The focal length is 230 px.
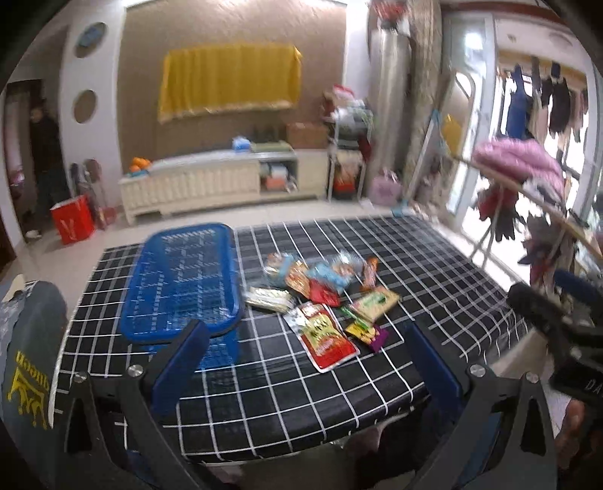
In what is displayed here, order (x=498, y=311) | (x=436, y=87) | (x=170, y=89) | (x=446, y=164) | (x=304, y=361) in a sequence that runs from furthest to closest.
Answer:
(x=446, y=164) → (x=436, y=87) → (x=170, y=89) → (x=498, y=311) → (x=304, y=361)

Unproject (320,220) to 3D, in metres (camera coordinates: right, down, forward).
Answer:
(0.049, -0.107, 0.760)

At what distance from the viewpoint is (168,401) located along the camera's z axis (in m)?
0.063

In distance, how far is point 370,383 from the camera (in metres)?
0.320

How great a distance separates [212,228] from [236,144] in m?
1.474

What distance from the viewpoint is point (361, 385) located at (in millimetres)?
317

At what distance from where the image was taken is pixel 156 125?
1.453 meters

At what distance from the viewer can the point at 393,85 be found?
1536 millimetres

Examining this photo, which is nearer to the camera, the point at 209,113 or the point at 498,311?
the point at 498,311

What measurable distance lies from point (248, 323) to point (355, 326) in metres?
0.198

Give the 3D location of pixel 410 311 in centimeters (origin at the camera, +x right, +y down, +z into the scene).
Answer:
(23.0, 12.6, 45.4)

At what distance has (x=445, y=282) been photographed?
537 mm

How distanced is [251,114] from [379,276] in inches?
72.04

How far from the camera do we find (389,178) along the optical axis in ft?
6.317

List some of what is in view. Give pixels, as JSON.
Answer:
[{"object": "blue mesh basket", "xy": [185, 279]}]

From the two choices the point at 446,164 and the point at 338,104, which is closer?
the point at 338,104

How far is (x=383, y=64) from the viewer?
1.448m

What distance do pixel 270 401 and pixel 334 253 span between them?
16.24 inches
